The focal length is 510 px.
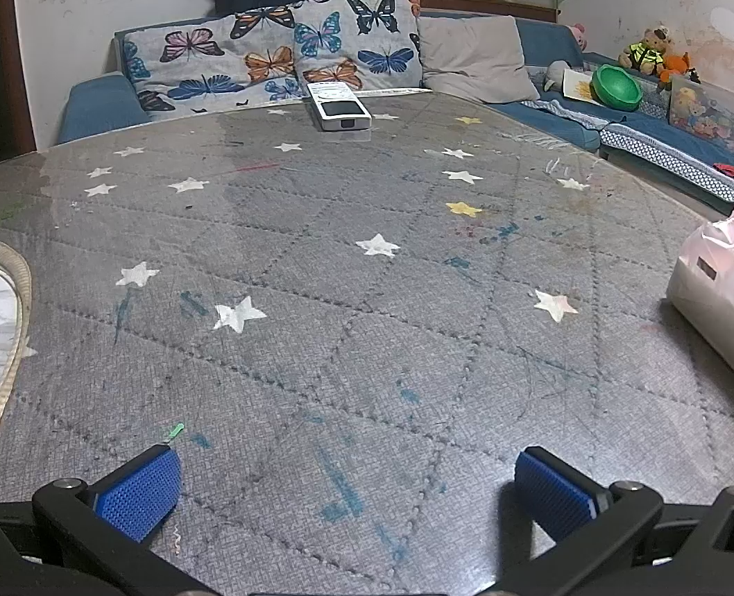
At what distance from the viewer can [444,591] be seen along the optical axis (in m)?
0.12

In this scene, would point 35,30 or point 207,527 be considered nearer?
point 207,527

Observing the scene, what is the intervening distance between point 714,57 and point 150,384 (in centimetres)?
295.6

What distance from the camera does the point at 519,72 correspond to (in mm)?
2218

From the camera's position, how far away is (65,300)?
21.8cm

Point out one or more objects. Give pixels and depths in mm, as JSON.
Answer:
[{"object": "remote", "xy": [340, 109], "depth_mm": 460}]

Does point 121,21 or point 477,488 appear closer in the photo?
point 477,488

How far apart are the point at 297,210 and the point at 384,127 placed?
194 millimetres

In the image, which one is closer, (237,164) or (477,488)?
(477,488)

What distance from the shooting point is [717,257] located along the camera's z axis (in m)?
0.20

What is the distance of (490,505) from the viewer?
0.14m

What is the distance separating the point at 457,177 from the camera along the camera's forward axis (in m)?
0.35

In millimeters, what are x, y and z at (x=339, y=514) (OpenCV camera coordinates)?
(-7, 61, 136)

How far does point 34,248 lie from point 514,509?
288 mm

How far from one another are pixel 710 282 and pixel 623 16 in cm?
306.1

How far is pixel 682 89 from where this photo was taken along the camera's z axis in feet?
6.61

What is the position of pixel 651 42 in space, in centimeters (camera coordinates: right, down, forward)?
(157.6, -142.2, 227.2)

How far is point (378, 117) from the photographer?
479 mm
